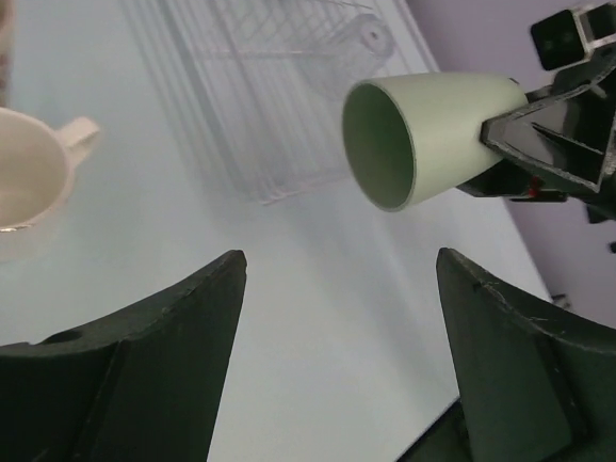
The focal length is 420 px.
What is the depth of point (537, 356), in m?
0.073
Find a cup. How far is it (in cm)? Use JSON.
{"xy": [412, 125], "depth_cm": 21.1}
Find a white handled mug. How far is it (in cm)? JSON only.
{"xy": [41, 157], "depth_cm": 29.1}
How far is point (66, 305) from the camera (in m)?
0.338
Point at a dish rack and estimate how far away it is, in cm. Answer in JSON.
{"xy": [273, 57], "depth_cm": 56.8}
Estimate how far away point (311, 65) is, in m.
0.607
